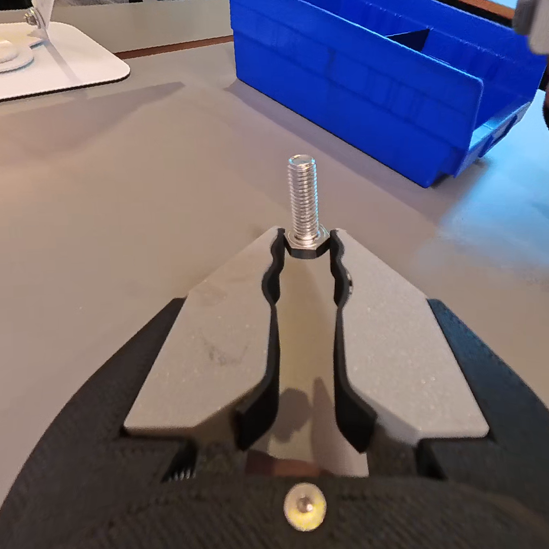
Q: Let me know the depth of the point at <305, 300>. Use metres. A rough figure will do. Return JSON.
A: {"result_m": 0.22}
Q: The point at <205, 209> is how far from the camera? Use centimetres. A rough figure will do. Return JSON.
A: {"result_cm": 26}
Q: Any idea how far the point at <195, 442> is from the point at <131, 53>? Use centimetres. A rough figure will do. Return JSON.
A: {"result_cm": 49}
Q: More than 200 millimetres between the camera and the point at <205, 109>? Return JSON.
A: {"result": true}
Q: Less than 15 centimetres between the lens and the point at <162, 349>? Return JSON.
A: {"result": true}
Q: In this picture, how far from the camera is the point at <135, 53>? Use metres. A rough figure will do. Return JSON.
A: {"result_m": 0.43}
